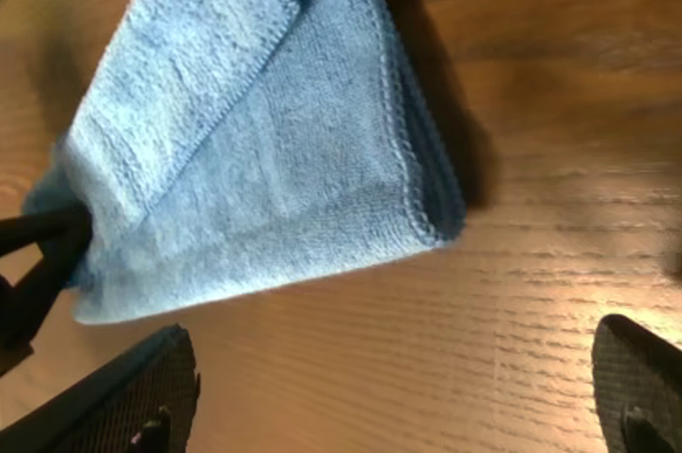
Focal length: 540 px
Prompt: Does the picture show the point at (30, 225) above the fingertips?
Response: yes

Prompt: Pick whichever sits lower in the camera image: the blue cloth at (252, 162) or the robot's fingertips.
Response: the robot's fingertips

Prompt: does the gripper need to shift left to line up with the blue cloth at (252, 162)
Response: yes

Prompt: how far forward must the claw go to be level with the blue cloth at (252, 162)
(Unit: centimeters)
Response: 10

